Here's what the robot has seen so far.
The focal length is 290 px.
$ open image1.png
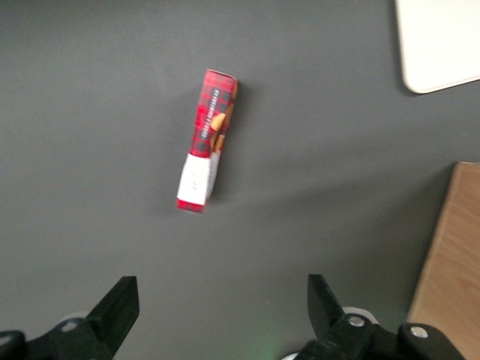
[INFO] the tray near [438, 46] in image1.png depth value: 18.4 in
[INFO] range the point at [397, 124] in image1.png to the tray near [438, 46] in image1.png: 5.3 in
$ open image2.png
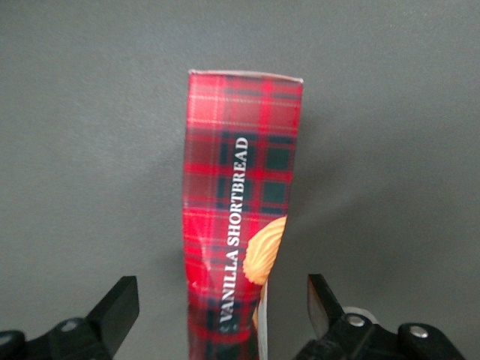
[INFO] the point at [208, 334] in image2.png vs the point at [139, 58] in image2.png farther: the point at [139, 58] in image2.png
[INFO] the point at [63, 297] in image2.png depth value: 8.7 in
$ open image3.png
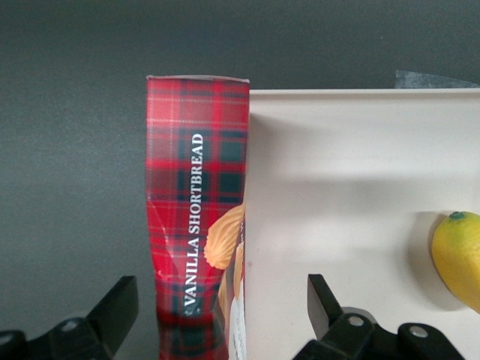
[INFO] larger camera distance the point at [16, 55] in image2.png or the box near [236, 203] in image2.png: the point at [16, 55] in image2.png
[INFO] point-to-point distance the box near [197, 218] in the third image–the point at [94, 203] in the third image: 5.7 in
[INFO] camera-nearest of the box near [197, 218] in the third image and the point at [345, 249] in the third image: the box near [197, 218] in the third image
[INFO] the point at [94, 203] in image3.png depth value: 8.8 in
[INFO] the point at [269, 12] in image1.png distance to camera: 18.2 in
